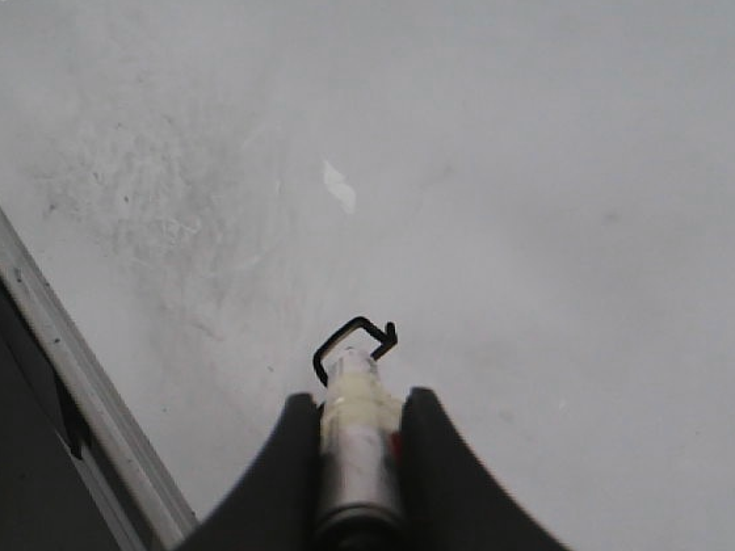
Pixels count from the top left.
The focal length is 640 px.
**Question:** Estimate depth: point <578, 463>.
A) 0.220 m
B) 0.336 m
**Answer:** A) 0.220 m

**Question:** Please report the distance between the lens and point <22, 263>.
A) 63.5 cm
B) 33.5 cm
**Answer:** B) 33.5 cm

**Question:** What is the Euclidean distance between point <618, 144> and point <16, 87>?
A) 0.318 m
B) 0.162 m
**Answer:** A) 0.318 m

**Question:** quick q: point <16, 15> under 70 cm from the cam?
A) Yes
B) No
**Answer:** A) Yes

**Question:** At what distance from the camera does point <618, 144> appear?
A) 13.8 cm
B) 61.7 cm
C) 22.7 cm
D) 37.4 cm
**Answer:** C) 22.7 cm

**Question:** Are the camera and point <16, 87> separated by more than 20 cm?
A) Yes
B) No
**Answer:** A) Yes

